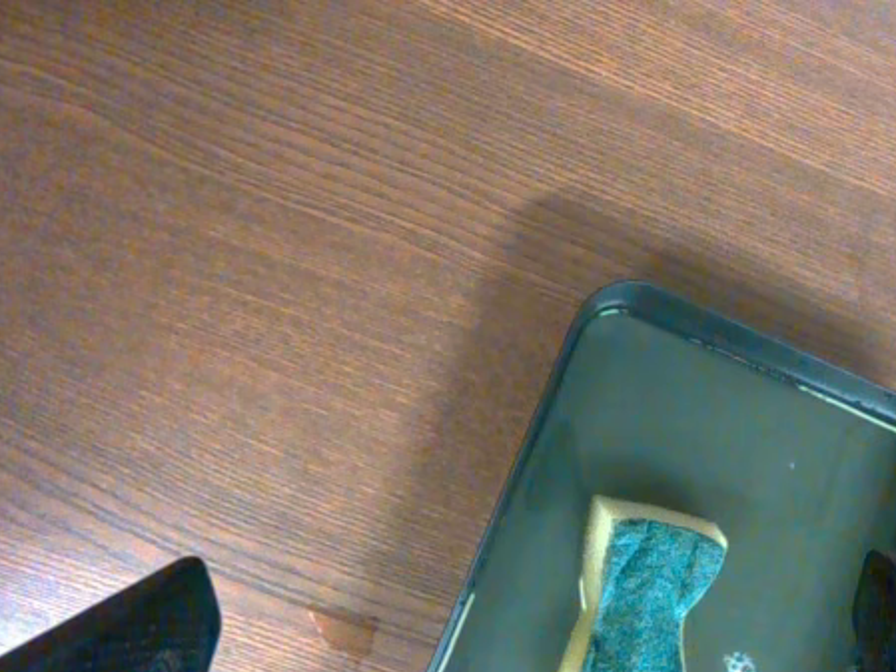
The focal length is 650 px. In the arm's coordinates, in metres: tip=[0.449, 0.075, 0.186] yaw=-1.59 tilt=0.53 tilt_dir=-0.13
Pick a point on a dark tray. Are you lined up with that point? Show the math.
Dark tray: pixel (701, 421)
Spot straight below the gripper: (510, 467)
Error right in the picture ≈ 0.087 m
Error up in the picture ≈ 0.020 m
Picture right, in the arm's axes = (cos(yaw), sin(yaw)) = (cos(-1.59), sin(-1.59)) = (-0.019, -1.000)
Picture up, in the arm's axes = (-sin(yaw), cos(yaw)) = (1.000, -0.019)
Move = error right · picture right + error up · picture up = 0.087 · (-0.019, -1.000) + 0.020 · (1.000, -0.019) = (0.018, -0.087) m
New position = tip + move = (0.449, 0.075) + (0.018, -0.087) = (0.467, -0.012) m
Length of the move = √(0.018² + (-0.087)²) = 0.089 m
Lined up (within 0.02 m)? 0.089 ≥ 0.02, so no
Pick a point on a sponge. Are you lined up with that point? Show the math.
Sponge: pixel (651, 547)
Spot straight below the gripper: (510, 467)
Error right in the picture ≈ 0.057 m
Error up in the picture ≈ -0.030 m
Picture right, in the arm's axes = (cos(yaw), sin(yaw)) = (cos(-1.59), sin(-1.59)) = (-0.019, -1.000)
Picture up, in the arm's axes = (-sin(yaw), cos(yaw)) = (1.000, -0.019)
Move = error right · picture right + error up · picture up = 0.057 · (-0.019, -1.000) + (-0.030) · (1.000, -0.019) = (-0.031, -0.056) m
New position = tip + move = (0.449, 0.075) + (-0.031, -0.056) = (0.418, 0.019) m
Length of the move = √((-0.031)² + (-0.056)²) = 0.064 m
Lined up (within 0.02 m)? 0.064 ≥ 0.02, so no
